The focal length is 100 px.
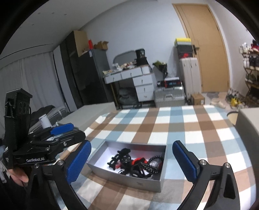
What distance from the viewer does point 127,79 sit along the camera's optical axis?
2158mm

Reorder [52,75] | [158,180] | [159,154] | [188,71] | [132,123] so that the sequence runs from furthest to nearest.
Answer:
1. [52,75]
2. [188,71]
3. [132,123]
4. [159,154]
5. [158,180]

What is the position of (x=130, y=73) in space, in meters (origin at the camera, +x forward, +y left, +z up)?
(1.650, 0.039, 0.680)

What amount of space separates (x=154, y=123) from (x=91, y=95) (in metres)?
2.132

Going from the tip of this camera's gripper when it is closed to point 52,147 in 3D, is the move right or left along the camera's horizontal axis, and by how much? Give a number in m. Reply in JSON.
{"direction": "left", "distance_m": 0.102}

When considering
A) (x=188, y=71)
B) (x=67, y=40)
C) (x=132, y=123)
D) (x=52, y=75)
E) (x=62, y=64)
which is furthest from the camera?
(x=52, y=75)

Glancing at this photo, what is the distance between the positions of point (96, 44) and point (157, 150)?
2.574 meters

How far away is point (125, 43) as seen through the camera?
5.957 ft

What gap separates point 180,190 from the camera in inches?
5.70

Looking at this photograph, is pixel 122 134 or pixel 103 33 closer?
pixel 122 134

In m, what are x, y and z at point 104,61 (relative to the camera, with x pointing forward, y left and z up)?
(2.036, 0.640, 1.176)

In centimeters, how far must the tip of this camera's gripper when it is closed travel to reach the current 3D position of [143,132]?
26.5

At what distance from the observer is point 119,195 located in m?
0.167

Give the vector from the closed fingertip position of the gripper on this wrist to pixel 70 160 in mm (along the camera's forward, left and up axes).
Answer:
(-64, 53, -5)

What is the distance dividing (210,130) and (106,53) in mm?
2513

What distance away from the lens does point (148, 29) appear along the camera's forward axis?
1.501 m

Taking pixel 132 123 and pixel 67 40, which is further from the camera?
pixel 67 40

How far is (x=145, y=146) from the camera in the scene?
234 millimetres

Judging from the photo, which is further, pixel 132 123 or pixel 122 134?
pixel 132 123

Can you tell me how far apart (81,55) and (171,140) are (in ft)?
7.921

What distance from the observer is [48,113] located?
1.476 m

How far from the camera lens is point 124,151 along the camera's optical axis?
0.730 feet

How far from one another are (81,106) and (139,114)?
256.7 centimetres

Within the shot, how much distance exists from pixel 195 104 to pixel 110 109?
1.153 m

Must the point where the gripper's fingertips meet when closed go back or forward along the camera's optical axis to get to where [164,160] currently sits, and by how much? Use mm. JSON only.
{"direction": "forward", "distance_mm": 42}

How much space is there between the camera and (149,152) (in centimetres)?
23.9

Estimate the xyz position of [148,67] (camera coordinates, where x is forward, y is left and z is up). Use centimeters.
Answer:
(158.5, -27.4, 77.9)
